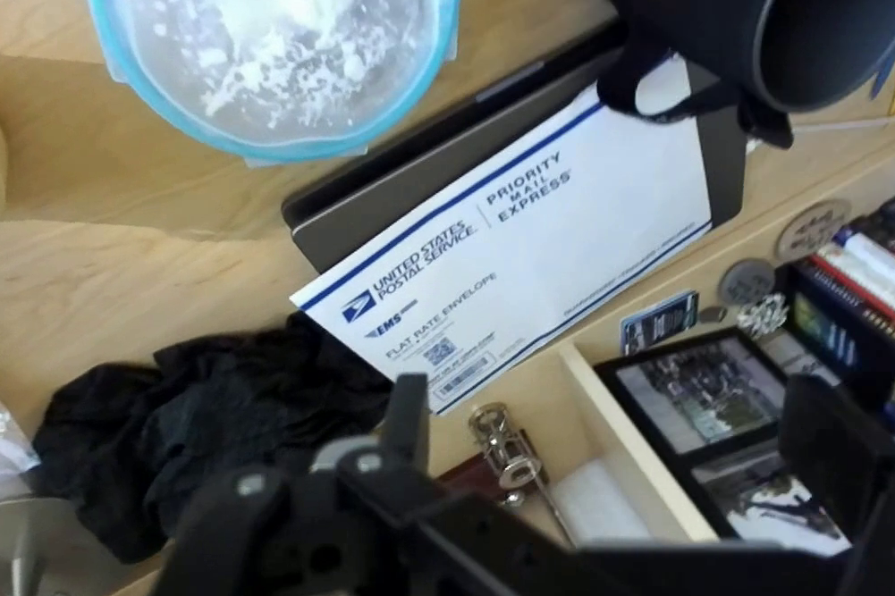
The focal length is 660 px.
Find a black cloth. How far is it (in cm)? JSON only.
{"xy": [218, 411], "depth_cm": 44.8}
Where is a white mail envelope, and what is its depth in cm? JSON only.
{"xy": [529, 240], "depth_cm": 50.8}
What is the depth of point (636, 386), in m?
0.69
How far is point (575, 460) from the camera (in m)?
0.82
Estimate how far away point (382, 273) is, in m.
0.46
